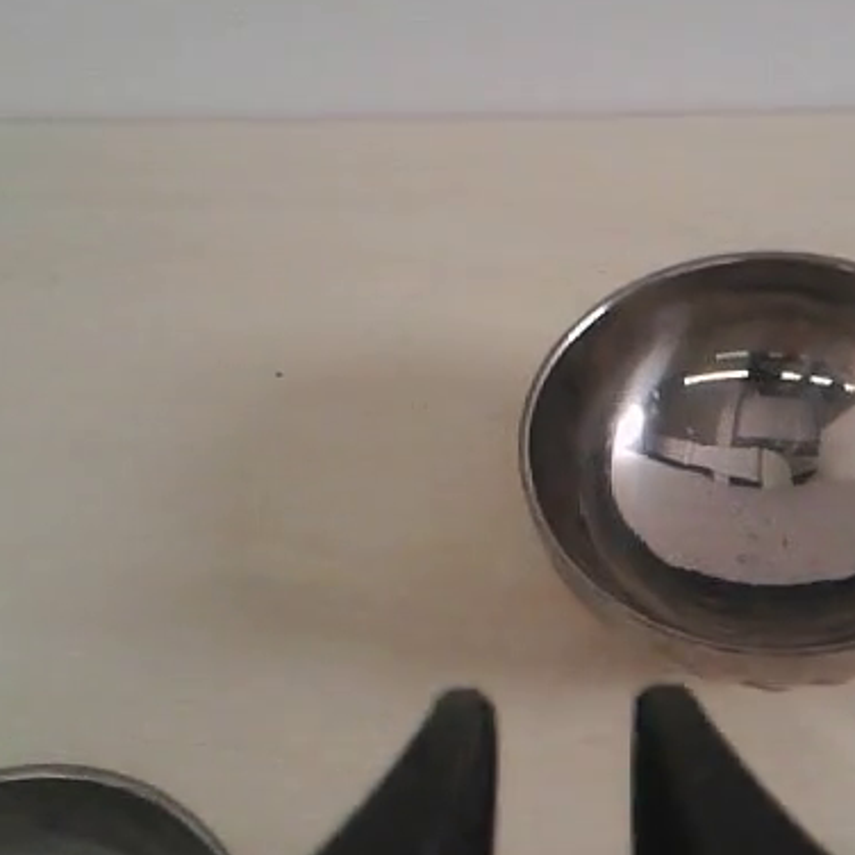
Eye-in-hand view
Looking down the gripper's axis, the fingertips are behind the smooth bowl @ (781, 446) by 21.0 cm.
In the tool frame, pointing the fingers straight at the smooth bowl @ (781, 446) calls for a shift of 6.5 cm to the right and 3.8 cm down.
